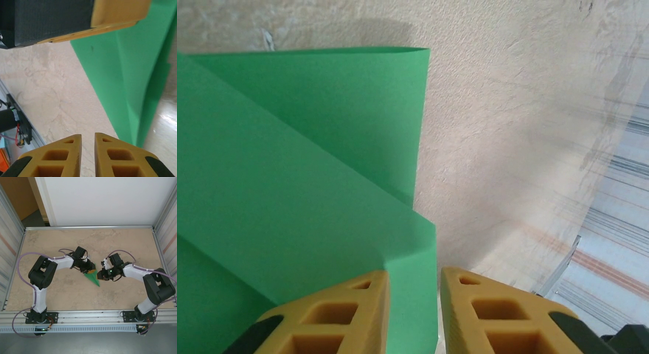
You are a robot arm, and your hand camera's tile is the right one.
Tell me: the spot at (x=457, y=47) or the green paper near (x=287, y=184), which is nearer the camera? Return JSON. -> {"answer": "green paper near (x=287, y=184)"}
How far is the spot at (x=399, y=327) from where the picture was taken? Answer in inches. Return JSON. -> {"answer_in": 4}
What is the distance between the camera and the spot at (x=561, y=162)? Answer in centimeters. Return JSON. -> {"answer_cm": 25}
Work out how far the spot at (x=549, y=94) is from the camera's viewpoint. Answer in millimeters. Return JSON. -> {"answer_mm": 171}
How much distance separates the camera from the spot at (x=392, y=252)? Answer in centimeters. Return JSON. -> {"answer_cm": 9}
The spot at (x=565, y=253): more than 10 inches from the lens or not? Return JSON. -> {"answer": true}
